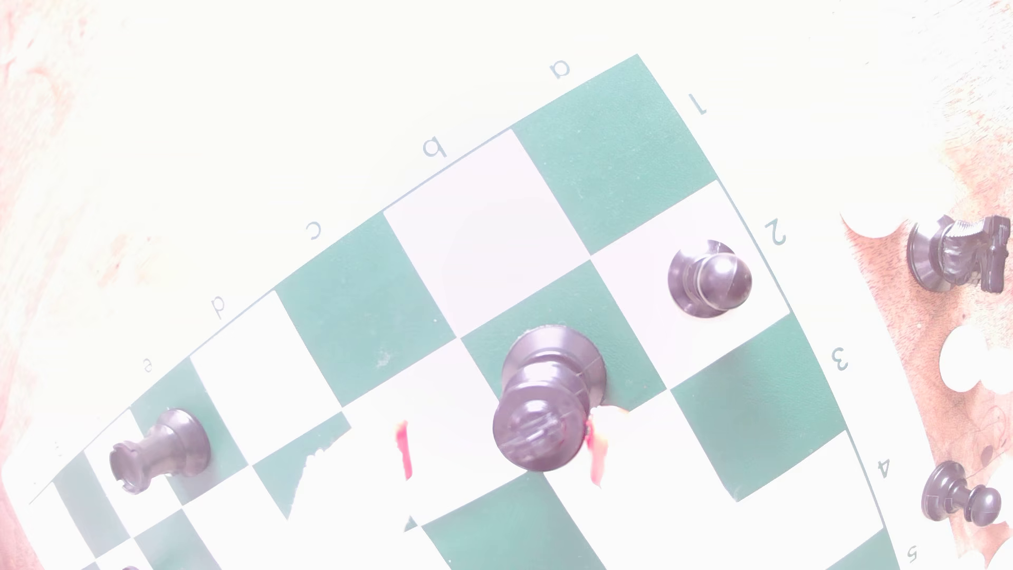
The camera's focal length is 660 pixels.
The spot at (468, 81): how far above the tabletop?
0.0 cm
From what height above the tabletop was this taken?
16.0 cm
